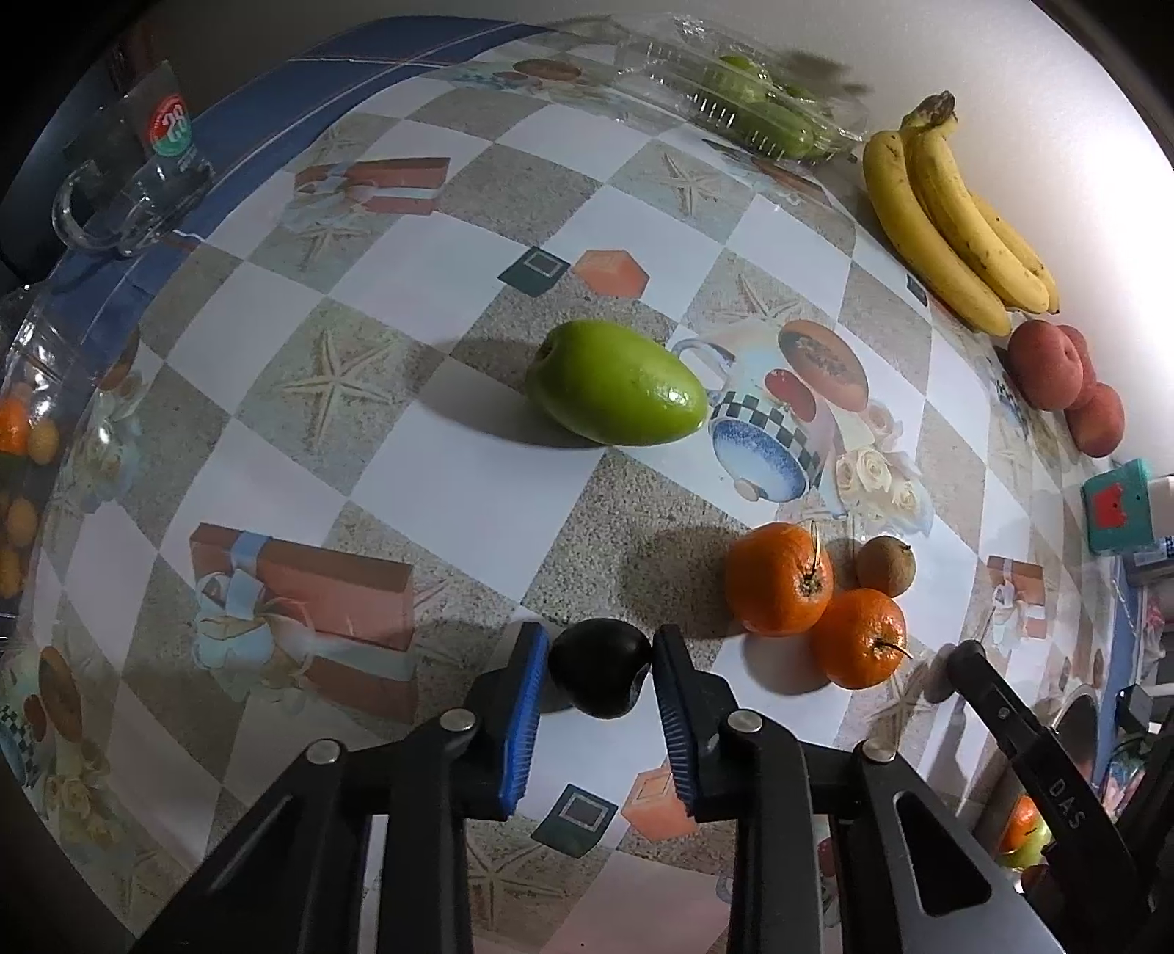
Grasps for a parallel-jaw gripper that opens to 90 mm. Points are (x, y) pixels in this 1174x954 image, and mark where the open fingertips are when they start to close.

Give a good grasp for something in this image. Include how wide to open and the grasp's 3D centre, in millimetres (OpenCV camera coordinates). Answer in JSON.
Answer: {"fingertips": [[754, 500], [770, 666]], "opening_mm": 57, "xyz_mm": [57, 22, 143]}

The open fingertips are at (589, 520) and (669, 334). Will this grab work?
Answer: Yes

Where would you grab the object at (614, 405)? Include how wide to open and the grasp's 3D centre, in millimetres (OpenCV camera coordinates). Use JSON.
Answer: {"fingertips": [[606, 509], [625, 318]], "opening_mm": 73, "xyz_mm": [8, -37, 146]}

